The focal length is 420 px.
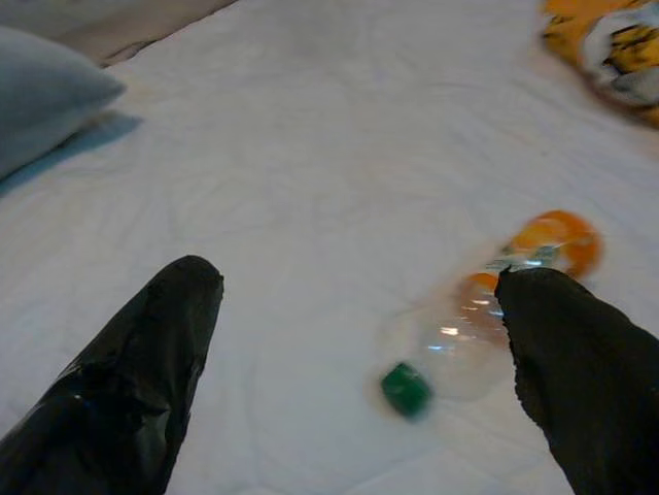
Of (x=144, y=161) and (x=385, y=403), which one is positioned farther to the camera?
(x=144, y=161)

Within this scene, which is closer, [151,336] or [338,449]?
[151,336]

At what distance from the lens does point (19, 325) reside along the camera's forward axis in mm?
343

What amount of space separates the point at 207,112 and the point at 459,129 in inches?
13.28

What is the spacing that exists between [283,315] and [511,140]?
32.9 cm

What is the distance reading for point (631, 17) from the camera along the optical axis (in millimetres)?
644

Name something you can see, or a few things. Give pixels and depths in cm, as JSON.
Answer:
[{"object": "bottle", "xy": [485, 321], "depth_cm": 28.0}]

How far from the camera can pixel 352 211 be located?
15.96 inches

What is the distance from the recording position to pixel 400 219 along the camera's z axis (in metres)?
0.39

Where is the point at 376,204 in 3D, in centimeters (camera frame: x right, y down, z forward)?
(4.7, -4.0, 41.1)

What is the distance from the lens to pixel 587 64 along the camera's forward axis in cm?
52.9

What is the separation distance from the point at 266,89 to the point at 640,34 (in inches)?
18.69

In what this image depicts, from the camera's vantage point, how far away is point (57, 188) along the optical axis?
469 millimetres

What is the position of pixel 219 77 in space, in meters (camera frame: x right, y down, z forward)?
(-0.172, -0.264, 0.657)

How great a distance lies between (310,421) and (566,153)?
0.38 metres

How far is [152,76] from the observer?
26.67 inches

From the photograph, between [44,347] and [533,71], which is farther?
[533,71]

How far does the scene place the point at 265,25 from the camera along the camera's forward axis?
32.65 inches
